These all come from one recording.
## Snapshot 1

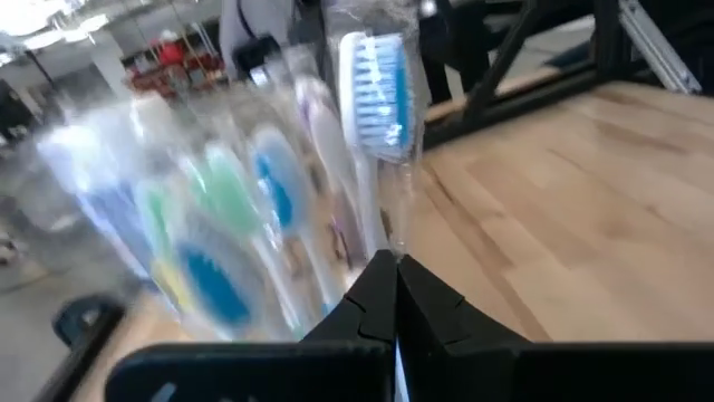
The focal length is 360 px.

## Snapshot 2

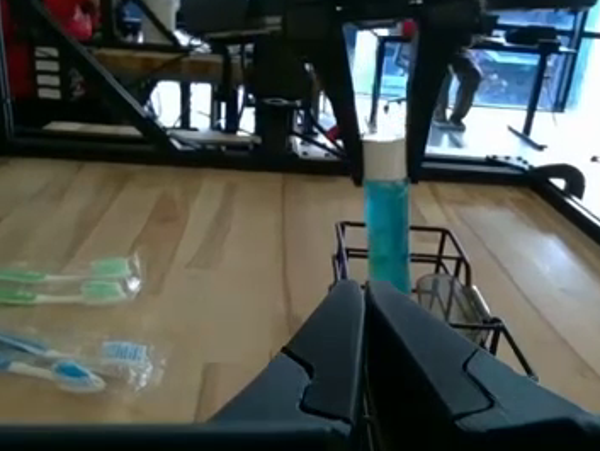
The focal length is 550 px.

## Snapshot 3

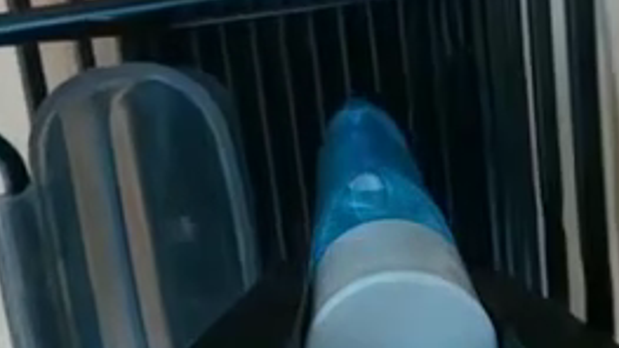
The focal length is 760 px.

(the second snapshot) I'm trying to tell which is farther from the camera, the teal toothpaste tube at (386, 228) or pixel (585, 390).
Out of the teal toothpaste tube at (386, 228) and pixel (585, 390), the one further from the camera is pixel (585, 390).
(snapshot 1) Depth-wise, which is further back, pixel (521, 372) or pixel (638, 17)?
As for pixel (521, 372) and pixel (638, 17), the farther away is pixel (638, 17).
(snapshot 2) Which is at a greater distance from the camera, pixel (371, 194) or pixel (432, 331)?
Of the two, pixel (371, 194) and pixel (432, 331), the farther is pixel (371, 194).
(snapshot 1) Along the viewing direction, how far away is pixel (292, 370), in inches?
The estimated depth of pixel (292, 370) from the camera is 1.4 in.
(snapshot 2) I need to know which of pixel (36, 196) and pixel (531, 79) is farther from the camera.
Between pixel (36, 196) and pixel (531, 79), the greater distance from the camera belongs to pixel (531, 79).
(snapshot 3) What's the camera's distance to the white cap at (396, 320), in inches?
The depth at the white cap at (396, 320) is 3.4 in.
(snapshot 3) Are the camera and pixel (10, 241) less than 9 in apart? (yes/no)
yes
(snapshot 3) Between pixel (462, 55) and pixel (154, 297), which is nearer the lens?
Weighing pixel (154, 297) against pixel (462, 55) for camera distance, the nearer is pixel (154, 297).
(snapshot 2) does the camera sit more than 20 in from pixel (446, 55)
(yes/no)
no
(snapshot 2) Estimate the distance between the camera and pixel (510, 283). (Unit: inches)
Relative to the camera, pixel (510, 283) sits at a depth of 19.6 in.
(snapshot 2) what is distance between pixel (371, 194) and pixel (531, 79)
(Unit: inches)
Pixel (531, 79) lies at a distance from pixel (371, 194) of about 179.3 in.
